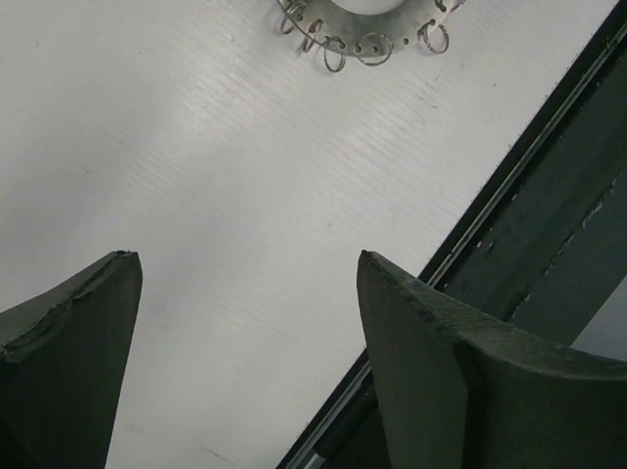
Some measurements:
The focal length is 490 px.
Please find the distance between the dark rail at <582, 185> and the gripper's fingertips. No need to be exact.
345 mm

